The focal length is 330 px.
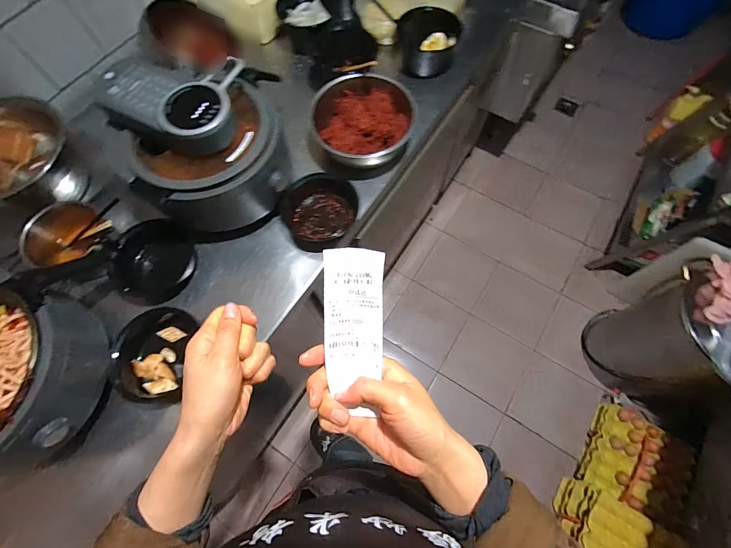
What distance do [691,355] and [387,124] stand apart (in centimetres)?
123.3

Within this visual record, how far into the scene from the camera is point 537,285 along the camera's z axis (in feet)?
5.165

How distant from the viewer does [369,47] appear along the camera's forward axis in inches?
32.76

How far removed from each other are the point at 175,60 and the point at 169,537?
0.860 meters

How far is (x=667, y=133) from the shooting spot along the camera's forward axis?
5.646 ft

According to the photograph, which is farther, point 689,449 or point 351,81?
point 689,449

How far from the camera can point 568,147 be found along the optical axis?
82.57 inches

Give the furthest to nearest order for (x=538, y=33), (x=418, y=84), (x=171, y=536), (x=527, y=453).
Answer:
(x=527, y=453), (x=538, y=33), (x=418, y=84), (x=171, y=536)

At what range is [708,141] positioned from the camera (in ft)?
4.890

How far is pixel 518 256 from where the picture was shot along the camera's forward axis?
63.96 inches

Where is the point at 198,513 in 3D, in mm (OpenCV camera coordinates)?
(-160, 230, 319)

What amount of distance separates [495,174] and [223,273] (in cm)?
165.1

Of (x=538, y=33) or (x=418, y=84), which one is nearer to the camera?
(x=418, y=84)

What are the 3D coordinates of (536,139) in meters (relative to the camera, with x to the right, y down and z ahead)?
(1.085, -0.856, 2.108)

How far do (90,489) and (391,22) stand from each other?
1.310m

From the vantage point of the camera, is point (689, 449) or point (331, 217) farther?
point (689, 449)

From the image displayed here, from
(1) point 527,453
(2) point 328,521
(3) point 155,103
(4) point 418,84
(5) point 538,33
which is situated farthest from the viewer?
(1) point 527,453

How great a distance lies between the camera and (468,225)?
1.700m

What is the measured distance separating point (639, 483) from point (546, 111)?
1917mm

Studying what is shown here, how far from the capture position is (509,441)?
1335mm

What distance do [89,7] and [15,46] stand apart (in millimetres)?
194

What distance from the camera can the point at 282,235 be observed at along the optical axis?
0.751 metres

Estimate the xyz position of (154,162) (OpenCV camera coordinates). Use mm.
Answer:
(-389, -206, 613)
